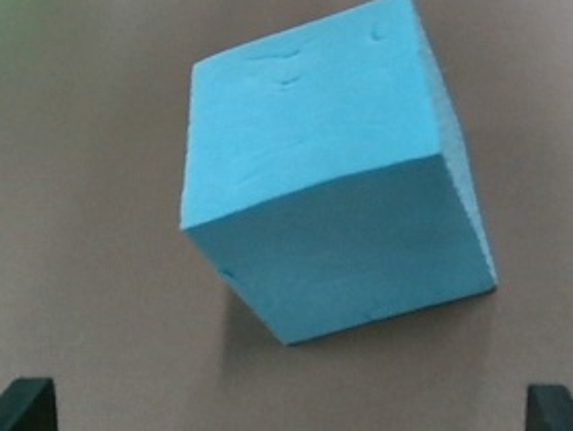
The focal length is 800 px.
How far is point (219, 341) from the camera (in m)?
0.23
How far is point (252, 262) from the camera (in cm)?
19.3
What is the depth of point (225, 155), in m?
0.19
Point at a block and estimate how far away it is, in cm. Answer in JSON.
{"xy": [330, 205], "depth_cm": 18.1}
